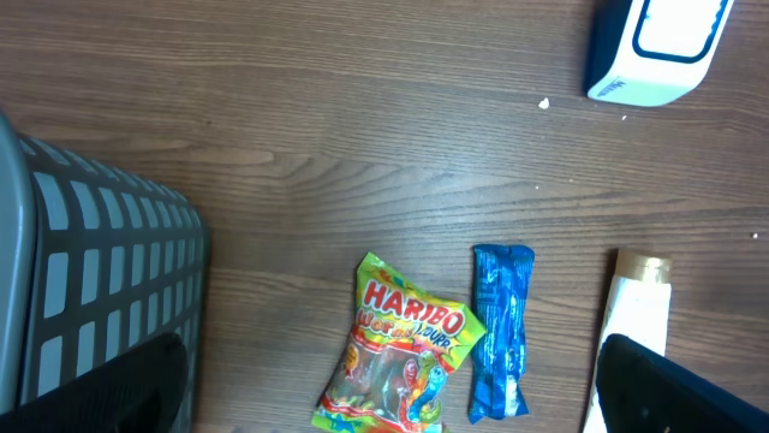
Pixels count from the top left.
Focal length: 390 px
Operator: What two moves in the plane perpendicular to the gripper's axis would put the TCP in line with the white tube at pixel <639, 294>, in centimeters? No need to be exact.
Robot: It's 25 cm to the right and 16 cm down in the gripper's frame.
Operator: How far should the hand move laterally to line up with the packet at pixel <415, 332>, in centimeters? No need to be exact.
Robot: 3 cm to the right, approximately.
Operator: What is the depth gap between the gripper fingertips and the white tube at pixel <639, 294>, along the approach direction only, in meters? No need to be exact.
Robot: 0.24 m.
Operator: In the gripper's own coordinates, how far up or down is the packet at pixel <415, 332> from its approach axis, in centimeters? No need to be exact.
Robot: In the tool frame, the vertical correction needed to align with the packet at pixel <415, 332> is 19 cm down.
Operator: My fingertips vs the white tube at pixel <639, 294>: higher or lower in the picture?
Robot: The fingertips are lower in the picture.
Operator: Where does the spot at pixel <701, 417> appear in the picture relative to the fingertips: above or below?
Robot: The spot at pixel <701, 417> appears below the fingertips in the picture.
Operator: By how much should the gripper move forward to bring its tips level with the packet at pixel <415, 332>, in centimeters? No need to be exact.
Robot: About 22 cm, forward only.
